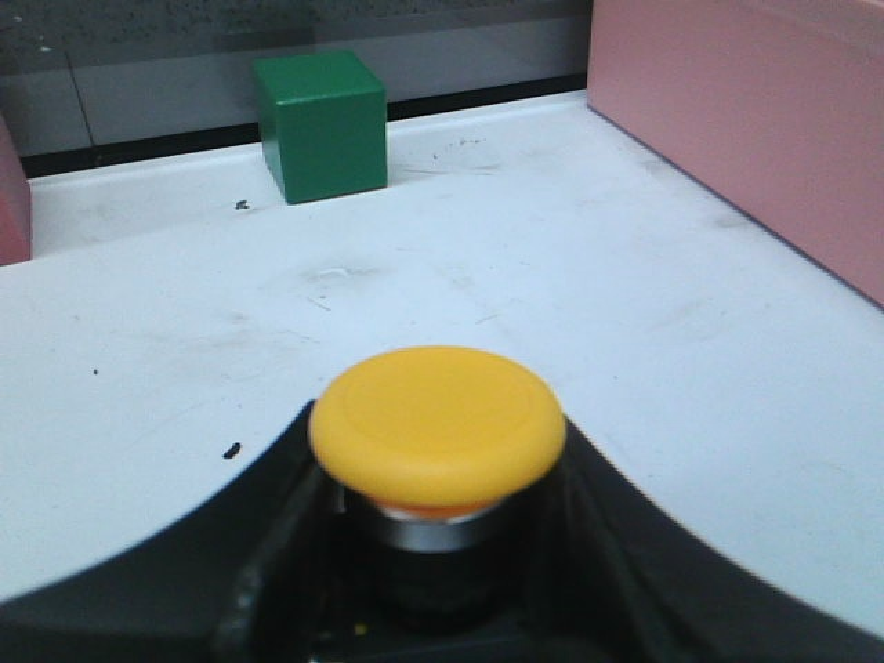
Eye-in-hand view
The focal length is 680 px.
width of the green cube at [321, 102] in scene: 0.057 m
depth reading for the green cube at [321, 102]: 0.284 m
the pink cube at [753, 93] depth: 0.279 m
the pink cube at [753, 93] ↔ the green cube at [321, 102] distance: 0.178 m
